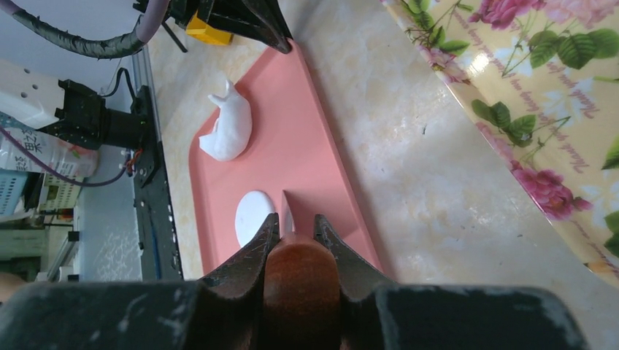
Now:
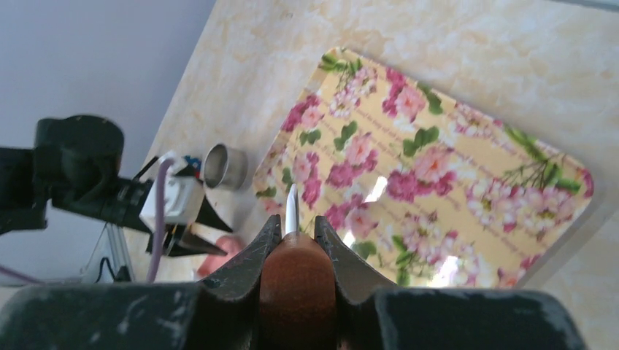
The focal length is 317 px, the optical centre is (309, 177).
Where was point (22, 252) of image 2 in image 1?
[34, 47]
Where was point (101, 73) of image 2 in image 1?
out of view
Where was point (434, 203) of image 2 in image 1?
out of view
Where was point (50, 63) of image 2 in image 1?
out of view
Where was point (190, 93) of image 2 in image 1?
out of view
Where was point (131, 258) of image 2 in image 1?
[153, 77]
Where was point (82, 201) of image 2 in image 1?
moved
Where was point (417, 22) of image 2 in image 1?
out of view
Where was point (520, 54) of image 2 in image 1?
out of view
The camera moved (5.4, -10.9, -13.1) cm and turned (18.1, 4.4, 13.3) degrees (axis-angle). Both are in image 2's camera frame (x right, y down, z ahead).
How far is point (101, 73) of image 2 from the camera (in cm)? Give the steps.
Same point in image 1: out of view, so can't triangulate
Depth ≈ 66.3 cm
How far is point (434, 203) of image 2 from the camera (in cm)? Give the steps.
Same point in image 1: out of view, so can't triangulate
Depth ≈ 27.0 cm
